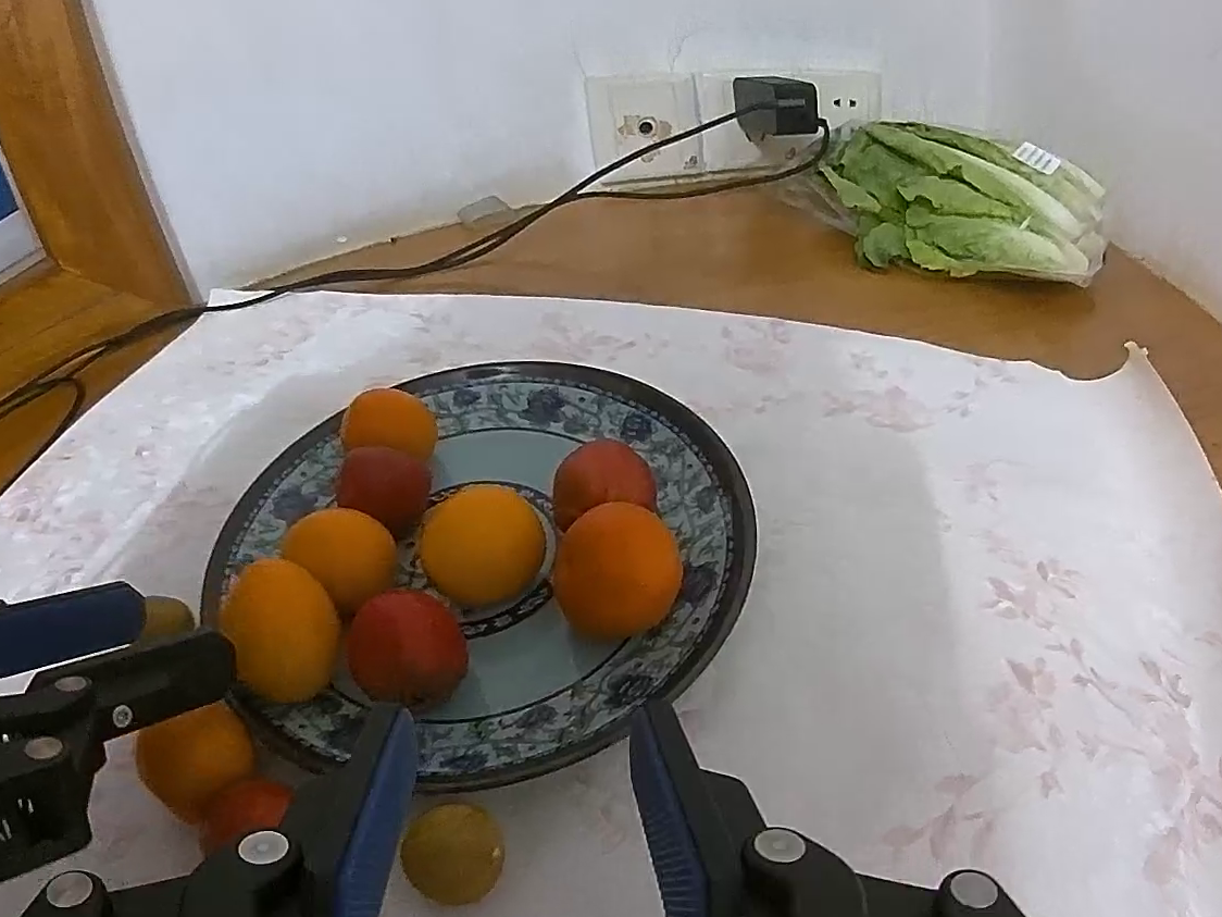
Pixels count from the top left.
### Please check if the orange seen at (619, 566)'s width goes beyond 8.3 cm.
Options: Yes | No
No

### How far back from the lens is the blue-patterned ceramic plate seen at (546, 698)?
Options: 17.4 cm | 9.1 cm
17.4 cm

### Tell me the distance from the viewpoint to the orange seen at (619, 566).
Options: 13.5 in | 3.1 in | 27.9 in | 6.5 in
6.5 in

